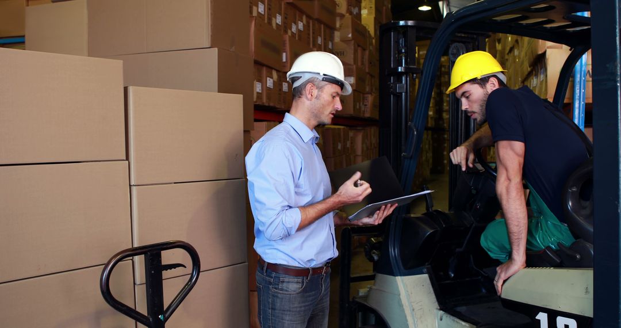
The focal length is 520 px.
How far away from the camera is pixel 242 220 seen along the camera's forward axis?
2717 millimetres

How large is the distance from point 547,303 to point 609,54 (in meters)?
0.92

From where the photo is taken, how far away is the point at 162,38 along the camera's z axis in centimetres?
311

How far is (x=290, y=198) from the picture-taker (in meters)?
2.01

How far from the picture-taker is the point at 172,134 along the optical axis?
240cm

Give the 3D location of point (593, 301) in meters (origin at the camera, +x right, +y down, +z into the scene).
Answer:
(0.88, 0.43, 1.63)

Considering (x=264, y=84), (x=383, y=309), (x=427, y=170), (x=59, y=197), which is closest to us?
(x=59, y=197)

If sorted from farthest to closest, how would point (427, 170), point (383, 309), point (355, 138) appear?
point (427, 170), point (355, 138), point (383, 309)

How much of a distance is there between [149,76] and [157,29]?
0.29 m

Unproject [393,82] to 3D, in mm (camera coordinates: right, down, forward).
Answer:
(546, -538, 3465)

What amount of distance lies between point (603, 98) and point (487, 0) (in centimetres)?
73

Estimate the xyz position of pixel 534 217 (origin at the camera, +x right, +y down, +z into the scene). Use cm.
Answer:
(98, 23, 229)

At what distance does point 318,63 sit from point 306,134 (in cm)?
30

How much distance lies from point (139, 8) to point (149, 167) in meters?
1.32

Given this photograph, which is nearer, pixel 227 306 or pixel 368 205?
pixel 368 205

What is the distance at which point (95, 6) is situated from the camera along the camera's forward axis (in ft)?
10.8

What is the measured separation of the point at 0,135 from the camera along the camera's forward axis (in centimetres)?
185

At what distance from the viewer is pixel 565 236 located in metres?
2.07

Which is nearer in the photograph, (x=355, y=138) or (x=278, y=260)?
(x=278, y=260)

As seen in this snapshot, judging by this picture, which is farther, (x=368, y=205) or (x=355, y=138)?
(x=355, y=138)

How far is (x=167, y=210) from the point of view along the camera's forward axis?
2.38 metres

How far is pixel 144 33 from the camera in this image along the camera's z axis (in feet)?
10.4

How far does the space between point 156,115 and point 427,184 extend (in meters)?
11.6
